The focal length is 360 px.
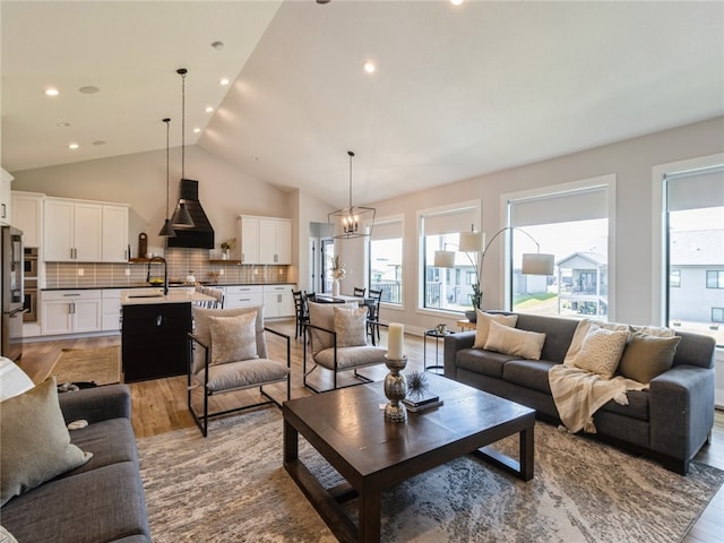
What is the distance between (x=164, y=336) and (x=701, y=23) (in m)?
5.73

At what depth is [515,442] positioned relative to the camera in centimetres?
271

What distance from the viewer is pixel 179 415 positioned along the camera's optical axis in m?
3.22

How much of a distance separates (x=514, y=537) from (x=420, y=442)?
2.08 ft

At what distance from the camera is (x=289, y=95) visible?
5.13 metres

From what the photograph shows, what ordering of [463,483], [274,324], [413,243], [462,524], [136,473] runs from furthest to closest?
[274,324] → [413,243] → [463,483] → [462,524] → [136,473]

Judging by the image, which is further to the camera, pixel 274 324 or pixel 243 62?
pixel 274 324

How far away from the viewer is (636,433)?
255 cm

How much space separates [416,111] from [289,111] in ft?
6.88

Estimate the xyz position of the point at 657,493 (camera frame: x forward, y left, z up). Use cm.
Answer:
(215, -175, -132)

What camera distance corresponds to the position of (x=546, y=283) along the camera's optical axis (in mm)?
5078

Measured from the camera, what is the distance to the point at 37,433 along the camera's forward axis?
1431mm

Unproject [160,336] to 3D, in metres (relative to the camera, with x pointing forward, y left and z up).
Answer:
(4.24, 2.36, -0.76)

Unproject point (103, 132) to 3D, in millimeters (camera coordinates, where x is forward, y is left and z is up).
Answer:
(5562, 3965, 2125)

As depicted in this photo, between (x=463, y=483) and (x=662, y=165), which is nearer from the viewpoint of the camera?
(x=463, y=483)

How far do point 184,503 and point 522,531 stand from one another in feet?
5.95

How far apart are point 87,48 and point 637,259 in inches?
227

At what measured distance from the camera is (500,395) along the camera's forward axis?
3438 millimetres

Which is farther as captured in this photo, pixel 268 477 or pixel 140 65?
pixel 140 65

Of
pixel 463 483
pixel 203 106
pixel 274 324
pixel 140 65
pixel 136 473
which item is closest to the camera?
pixel 136 473

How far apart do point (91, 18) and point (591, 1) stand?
12.3 ft

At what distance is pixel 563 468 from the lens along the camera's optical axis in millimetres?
2400

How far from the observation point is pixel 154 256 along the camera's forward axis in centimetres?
760
